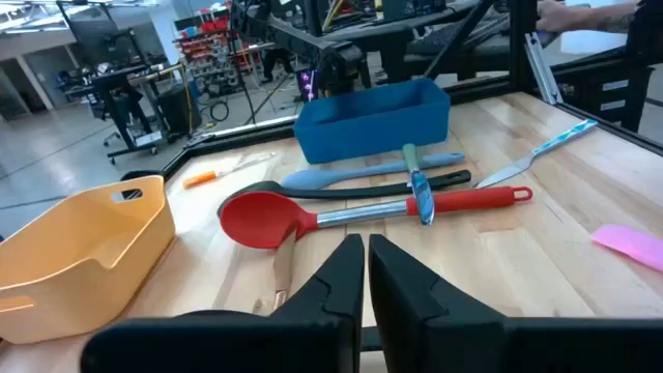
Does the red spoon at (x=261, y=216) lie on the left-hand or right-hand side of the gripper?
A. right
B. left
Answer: B
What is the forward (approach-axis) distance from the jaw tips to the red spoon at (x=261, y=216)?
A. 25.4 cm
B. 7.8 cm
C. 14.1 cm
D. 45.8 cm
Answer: A
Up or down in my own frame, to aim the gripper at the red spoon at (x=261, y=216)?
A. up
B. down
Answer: B
